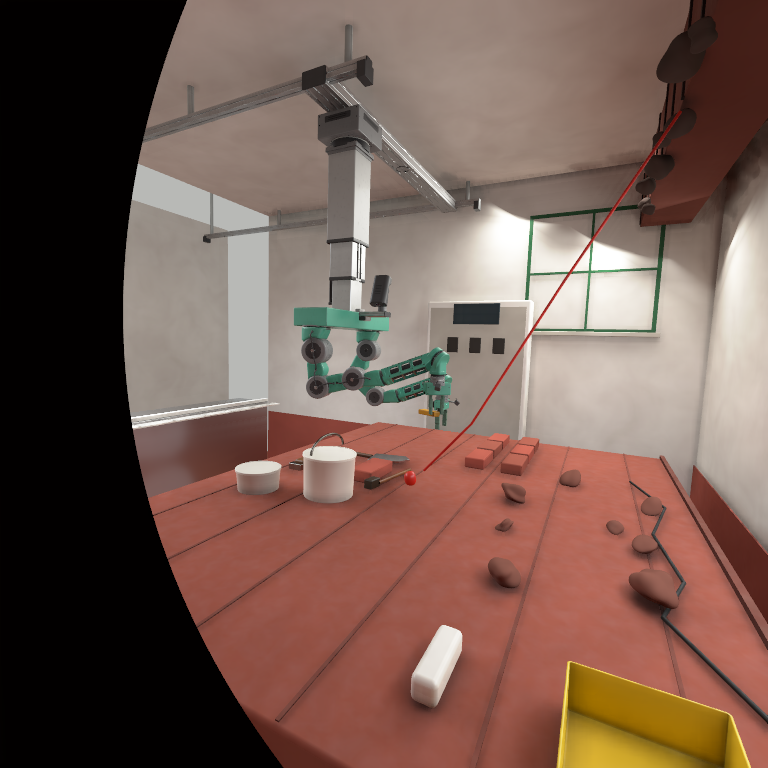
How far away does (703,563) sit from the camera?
3.990ft

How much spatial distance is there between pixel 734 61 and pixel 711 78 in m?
0.076

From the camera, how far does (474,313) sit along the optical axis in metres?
3.170

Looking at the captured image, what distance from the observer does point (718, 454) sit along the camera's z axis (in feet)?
7.413

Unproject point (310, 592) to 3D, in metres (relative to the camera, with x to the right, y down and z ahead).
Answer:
(-0.181, 0.514, 1.017)

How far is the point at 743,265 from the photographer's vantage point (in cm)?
210.6

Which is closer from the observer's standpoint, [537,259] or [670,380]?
[670,380]

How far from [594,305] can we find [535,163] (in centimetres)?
105.4

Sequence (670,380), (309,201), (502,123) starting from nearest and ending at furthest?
(502,123)
(670,380)
(309,201)

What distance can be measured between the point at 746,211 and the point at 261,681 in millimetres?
2885

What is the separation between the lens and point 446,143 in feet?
8.400

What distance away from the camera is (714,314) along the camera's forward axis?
256.9cm

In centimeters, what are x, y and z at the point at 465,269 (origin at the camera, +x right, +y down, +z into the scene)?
(65.5, -92.0, 331.4)

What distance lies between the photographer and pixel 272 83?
2.014 metres

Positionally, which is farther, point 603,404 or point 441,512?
point 603,404

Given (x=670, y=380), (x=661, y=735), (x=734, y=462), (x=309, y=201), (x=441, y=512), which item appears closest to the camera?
(x=661, y=735)

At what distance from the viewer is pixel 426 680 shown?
703 millimetres

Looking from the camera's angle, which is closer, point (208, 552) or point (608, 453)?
point (208, 552)

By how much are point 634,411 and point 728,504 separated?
0.908 m

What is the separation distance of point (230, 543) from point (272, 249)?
355.6 centimetres

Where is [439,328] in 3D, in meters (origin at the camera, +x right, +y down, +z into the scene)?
(0.446, -0.446, 3.312)

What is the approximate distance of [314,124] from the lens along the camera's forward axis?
238.4 cm

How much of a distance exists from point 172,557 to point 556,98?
257.0 centimetres
